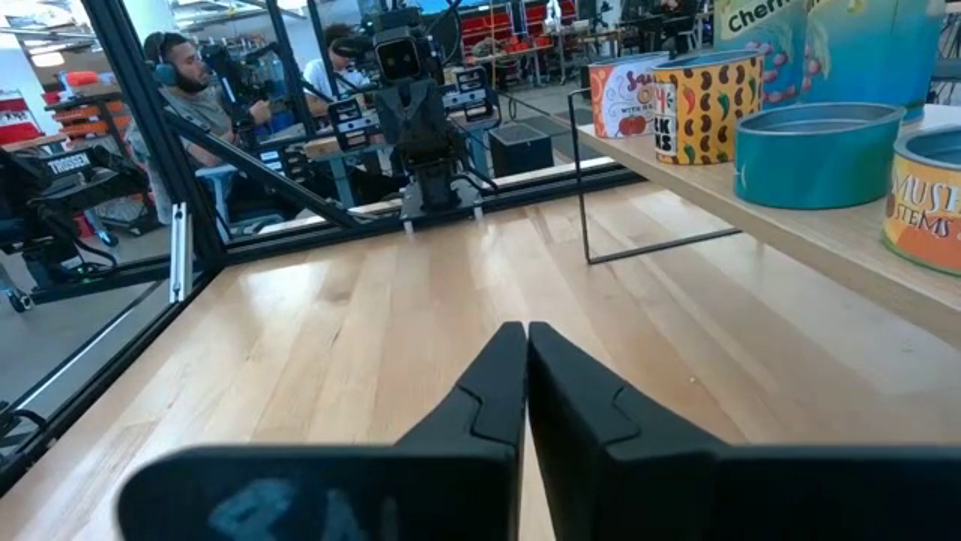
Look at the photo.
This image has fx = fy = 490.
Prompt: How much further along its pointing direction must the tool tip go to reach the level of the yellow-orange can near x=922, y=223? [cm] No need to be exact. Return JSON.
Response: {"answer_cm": 5}

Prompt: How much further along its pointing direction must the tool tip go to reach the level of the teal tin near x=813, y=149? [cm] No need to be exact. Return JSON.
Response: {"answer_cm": 11}

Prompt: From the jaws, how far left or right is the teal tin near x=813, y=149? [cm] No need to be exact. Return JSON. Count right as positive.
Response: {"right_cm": 13}

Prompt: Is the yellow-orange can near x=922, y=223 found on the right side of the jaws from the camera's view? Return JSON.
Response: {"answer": true}

